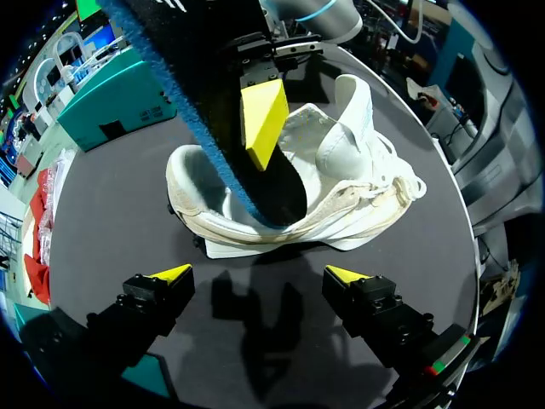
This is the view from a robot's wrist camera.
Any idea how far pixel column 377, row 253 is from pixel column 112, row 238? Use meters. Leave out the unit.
0.375
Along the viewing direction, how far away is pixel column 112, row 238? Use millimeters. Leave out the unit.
196
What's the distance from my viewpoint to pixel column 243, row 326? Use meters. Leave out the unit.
0.160
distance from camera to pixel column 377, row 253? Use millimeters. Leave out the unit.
192
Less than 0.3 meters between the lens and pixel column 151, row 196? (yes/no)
yes
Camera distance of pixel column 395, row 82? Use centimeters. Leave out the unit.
189.0
